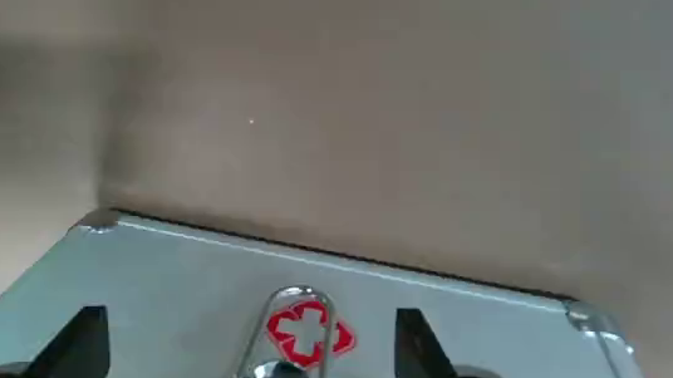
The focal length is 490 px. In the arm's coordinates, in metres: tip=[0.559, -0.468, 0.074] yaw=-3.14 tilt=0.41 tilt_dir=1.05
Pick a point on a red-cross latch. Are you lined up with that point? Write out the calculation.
Red-cross latch: pixel (301, 332)
Where the gripper would land: (301, 192)
Gap right in the image ≈ 0.011 m
Gap up in the image ≈ -0.026 m
Image right, in the arm's axes = (cos(yaw), sin(yaw)) = (cos(-3.14), sin(-3.14)) = (-1.000, -0.002)
Image up, in the arm's axes = (-sin(yaw), cos(yaw)) = (0.002, -1.000)
Move = gap right × image right + gap up × image up = 0.011 × (-1.000, -0.002) + (-0.026) × (0.002, -1.000) = (-0.011, 0.026) m
Goal = tip + move = (0.559, -0.468) + (-0.011, 0.026) = (0.548, -0.442) m
Length of the move = √((-0.011)² + 0.026²) = 0.028 m
Lined up (within 0.02 m)? 0.028 ≥ 0.02, so no
